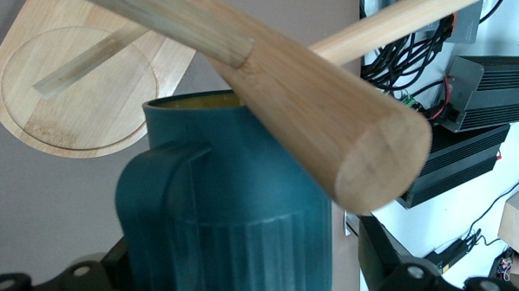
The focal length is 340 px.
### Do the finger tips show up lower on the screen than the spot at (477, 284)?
No

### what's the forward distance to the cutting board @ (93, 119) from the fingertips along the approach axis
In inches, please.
6.1in

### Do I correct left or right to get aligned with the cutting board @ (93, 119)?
Left

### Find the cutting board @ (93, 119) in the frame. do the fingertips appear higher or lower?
Lower

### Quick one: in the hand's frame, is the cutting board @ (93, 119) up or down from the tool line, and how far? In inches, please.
1.5in up

